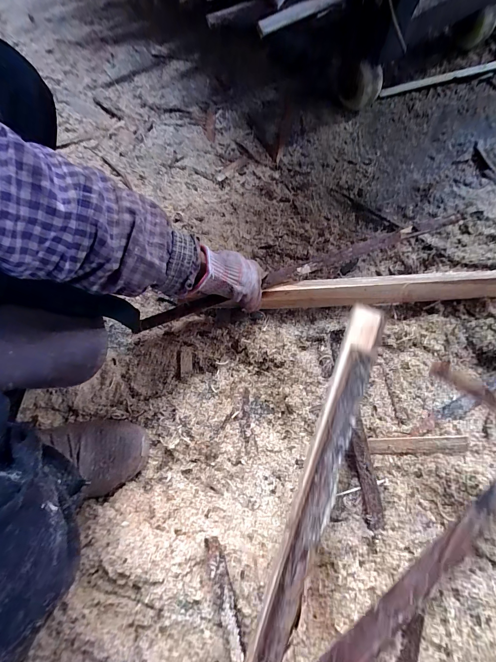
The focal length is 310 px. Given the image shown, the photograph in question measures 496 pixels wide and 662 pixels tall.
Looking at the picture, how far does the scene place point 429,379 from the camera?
1.426ft

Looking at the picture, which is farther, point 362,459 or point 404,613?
point 362,459

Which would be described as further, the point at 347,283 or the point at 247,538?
the point at 347,283

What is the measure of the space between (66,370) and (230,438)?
0.229 meters

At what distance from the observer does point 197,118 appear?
65.9 cm

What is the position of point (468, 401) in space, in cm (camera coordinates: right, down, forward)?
(29.9, 9.5, 42.4)

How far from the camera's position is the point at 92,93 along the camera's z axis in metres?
0.712

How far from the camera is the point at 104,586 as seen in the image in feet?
1.112

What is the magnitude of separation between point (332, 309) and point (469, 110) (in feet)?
1.979

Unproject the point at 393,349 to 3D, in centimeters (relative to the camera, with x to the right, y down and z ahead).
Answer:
(20.7, 2.7, 44.4)

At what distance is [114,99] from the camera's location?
27.02 inches

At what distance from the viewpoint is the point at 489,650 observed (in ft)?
1.007

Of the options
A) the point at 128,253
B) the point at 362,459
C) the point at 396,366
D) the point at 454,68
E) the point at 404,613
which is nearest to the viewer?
the point at 404,613

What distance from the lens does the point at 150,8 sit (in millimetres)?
766

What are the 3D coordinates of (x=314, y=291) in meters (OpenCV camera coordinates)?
(0.093, -0.056, 0.442)

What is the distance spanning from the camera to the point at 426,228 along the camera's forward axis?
465mm

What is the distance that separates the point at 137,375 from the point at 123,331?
77 millimetres

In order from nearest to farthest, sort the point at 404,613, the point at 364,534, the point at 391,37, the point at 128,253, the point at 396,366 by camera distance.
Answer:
1. the point at 404,613
2. the point at 128,253
3. the point at 364,534
4. the point at 396,366
5. the point at 391,37

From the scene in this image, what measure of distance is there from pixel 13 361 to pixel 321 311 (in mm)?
377

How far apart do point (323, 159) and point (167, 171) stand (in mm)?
304

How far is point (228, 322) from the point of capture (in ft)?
1.522

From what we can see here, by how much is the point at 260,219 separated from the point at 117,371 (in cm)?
34.6

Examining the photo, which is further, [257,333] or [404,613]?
[257,333]
